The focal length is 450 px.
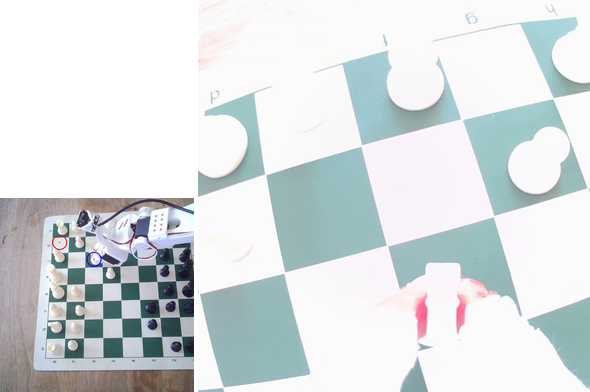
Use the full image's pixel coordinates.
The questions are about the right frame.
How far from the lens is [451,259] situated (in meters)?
0.15

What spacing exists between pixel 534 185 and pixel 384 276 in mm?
61

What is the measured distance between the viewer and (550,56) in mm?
167

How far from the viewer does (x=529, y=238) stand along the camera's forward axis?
0.491ft

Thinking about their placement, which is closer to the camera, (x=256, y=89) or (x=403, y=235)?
(x=403, y=235)

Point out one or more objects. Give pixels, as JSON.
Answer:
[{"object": "knight", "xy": [442, 302]}]

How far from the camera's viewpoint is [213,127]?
0.16 m

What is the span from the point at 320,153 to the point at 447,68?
0.06m

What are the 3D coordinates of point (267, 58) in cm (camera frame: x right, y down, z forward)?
(-5.4, -5.9, 17.7)

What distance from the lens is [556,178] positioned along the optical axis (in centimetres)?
15.0

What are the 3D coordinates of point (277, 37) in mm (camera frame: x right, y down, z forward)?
(-52, -70, 180)

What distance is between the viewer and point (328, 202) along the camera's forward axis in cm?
15.9

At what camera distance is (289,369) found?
0.473 feet

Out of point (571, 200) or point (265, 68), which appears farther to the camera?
point (265, 68)

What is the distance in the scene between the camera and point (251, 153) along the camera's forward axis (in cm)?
16.6

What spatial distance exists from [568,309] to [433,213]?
59 mm

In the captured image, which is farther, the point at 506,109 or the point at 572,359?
the point at 506,109
